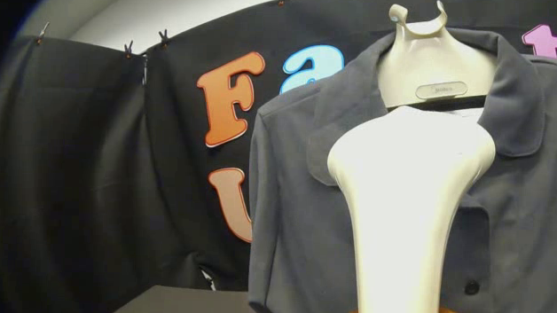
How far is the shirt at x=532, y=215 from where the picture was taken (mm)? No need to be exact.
182 millimeters

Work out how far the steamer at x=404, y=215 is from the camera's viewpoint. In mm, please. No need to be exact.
104 millimeters

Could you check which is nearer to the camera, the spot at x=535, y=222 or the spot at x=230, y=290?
The spot at x=535, y=222

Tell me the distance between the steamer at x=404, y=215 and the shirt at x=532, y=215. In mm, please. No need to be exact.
195 millimeters

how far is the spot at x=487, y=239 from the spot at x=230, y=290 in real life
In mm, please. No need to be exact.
1237 millimeters

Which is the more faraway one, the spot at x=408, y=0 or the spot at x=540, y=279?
The spot at x=408, y=0

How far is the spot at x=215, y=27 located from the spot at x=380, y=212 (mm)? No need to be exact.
1252 millimeters

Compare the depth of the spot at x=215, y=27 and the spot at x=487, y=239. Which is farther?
The spot at x=215, y=27

